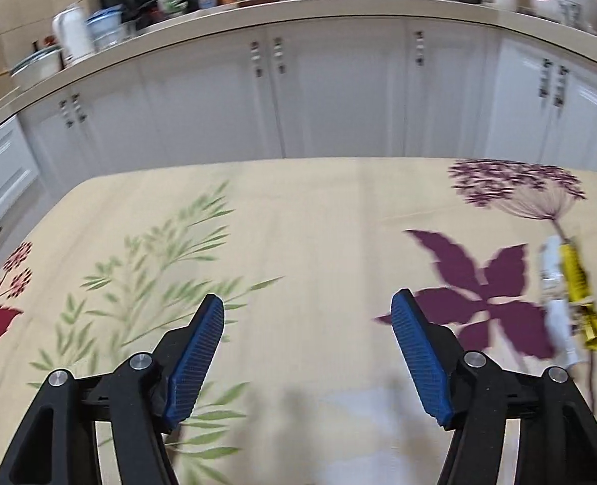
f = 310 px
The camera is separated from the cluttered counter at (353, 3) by 0.69 m.
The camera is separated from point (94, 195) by 0.35 m.
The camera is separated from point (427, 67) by 0.84 m.
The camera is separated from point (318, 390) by 0.15 m.
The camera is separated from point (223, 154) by 1.06 m.
